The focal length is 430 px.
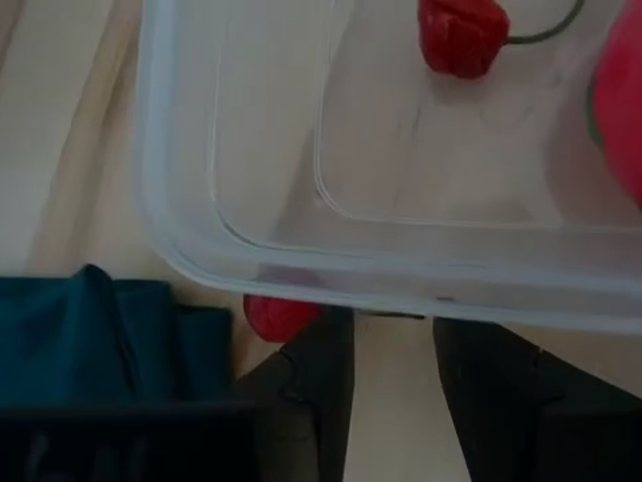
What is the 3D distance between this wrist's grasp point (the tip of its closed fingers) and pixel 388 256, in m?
0.024

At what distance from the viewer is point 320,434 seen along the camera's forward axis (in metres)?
0.062

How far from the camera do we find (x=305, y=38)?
0.464 feet

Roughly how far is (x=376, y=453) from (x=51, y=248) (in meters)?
0.138

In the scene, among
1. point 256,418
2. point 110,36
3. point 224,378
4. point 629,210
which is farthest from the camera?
point 110,36

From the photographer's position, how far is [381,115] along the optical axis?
0.430ft

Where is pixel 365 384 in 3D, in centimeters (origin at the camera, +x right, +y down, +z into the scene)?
(1.3, 4.2, 12.6)

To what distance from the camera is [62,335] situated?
0.141 meters

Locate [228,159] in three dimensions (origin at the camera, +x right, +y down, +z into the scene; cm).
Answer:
(-3.0, -2.7, 14.6)

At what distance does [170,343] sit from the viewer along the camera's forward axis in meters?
0.129

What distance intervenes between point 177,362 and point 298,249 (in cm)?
4.9

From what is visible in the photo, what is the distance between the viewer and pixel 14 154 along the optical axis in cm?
17.8

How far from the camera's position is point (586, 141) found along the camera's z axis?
112 mm

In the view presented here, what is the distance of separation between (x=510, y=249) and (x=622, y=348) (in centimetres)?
3.8

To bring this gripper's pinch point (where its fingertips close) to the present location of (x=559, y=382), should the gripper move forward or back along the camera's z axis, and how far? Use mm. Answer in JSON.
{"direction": "back", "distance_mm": 48}

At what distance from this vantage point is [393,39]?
13.2cm

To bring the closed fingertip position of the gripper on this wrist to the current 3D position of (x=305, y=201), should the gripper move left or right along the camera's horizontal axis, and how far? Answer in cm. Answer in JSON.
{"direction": "left", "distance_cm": 2.3}

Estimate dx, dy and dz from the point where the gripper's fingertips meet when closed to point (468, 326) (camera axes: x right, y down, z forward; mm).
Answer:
(10, -4, -26)

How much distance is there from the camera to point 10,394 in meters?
0.150

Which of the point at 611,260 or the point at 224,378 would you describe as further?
the point at 224,378

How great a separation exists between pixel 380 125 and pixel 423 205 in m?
0.028

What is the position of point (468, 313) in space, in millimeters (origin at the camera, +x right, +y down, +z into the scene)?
(32, 16, 91)

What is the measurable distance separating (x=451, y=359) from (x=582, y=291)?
0.047 meters

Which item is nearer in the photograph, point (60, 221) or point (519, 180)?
point (519, 180)

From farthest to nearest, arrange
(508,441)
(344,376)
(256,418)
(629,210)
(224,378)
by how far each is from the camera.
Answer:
(224,378), (629,210), (344,376), (508,441), (256,418)

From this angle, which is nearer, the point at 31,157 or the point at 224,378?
the point at 224,378

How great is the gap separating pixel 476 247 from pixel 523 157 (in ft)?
0.093
